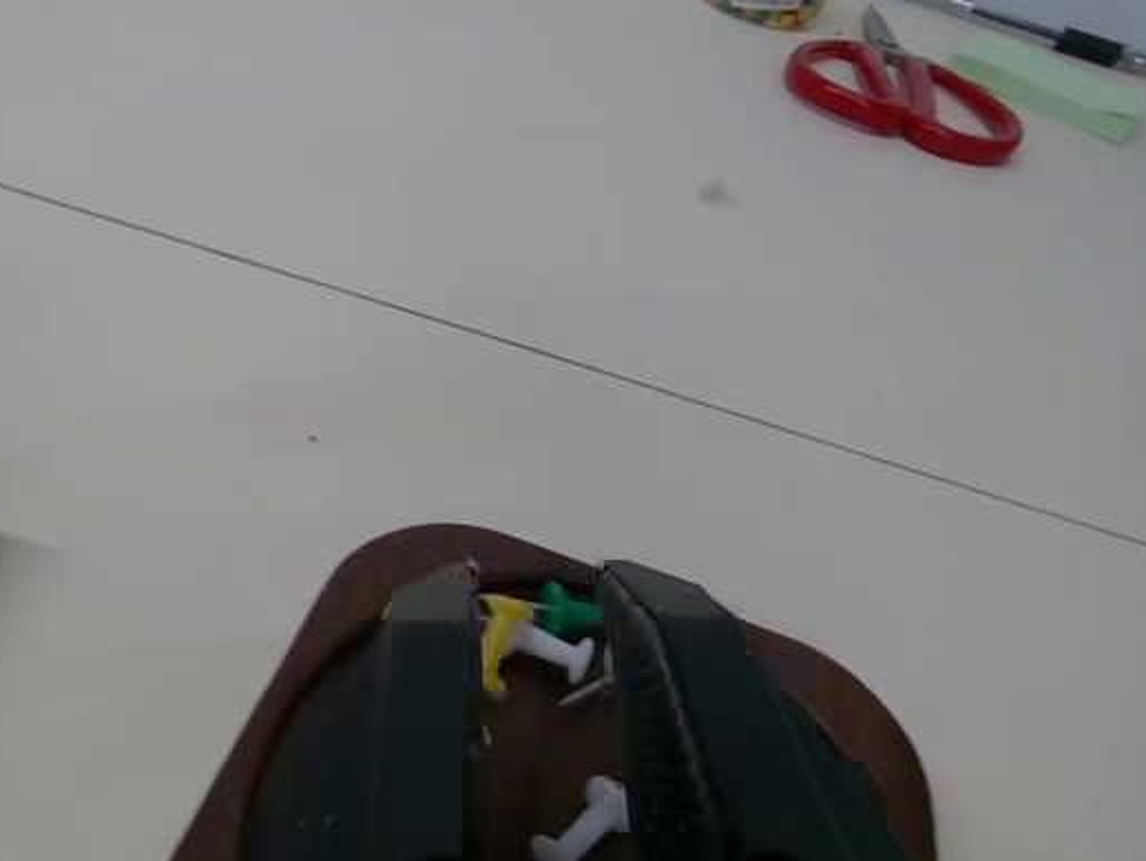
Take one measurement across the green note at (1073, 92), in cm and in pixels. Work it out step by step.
Physical size ≈ 8.1 cm
Edges: (960, 52), (1141, 117)
Size in the image = √((1141 - 960)² + (117 - 52)²) = 192 px
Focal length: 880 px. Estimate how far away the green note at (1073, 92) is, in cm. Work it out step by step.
Depth = focal length × physical size / size in the image = 880 × 8.1 / 192 = 37.1 cm
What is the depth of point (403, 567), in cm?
14.3
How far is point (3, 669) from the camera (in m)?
0.127
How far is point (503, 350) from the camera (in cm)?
19.8
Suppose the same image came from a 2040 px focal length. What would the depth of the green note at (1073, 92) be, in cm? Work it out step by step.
Depth = focal length × physical size / size in the image = 2040 × 8.1 / 192 = 86.1 cm
